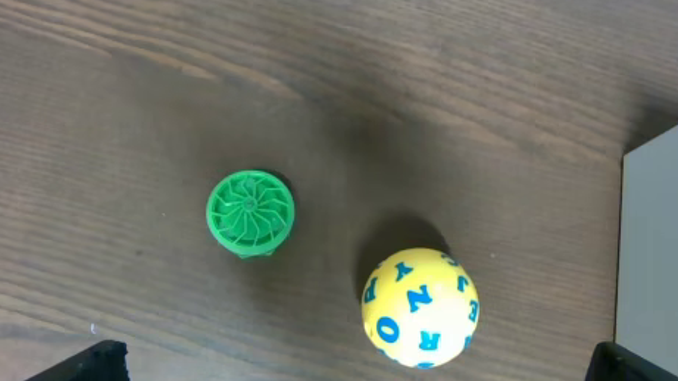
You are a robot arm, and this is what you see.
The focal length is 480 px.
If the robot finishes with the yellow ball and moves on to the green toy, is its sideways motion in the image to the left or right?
left
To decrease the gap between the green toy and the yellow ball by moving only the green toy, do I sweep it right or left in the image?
right
